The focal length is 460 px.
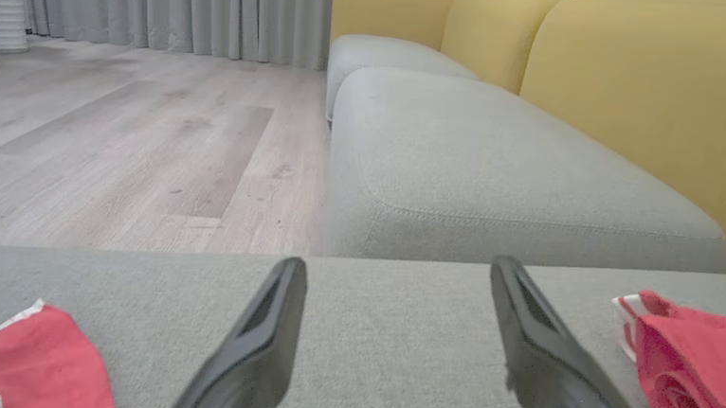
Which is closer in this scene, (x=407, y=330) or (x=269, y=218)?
(x=407, y=330)

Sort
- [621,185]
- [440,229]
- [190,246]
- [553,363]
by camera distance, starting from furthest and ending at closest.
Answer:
[190,246] > [621,185] > [440,229] > [553,363]

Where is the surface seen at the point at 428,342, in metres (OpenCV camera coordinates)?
(0.038, 0.080, 0.261)

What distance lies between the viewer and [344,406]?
0.692ft

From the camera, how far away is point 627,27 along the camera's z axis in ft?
3.33

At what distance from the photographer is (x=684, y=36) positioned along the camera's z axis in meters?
0.83

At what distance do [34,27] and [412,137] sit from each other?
355.7 cm

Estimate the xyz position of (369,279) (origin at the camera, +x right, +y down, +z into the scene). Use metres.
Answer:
(0.005, 0.055, 0.334)

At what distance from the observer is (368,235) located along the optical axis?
1.869ft

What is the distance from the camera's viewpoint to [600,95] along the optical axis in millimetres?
1072

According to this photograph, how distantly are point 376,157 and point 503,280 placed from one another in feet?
1.96

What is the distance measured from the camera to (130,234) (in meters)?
1.06

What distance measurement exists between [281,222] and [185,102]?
124.6cm

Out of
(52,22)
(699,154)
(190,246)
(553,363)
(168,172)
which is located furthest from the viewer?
(52,22)

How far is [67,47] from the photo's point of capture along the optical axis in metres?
3.01

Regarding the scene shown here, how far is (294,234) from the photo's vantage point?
1.14 metres

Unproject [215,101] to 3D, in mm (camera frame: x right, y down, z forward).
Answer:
(-680, -473, 2236)

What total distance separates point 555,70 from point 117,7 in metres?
3.07

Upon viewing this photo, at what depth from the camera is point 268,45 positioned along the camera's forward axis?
11.255 feet

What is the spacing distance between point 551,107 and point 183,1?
2.85 meters

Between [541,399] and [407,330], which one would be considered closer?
[541,399]

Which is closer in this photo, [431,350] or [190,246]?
[431,350]

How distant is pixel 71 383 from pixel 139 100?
2.13 metres
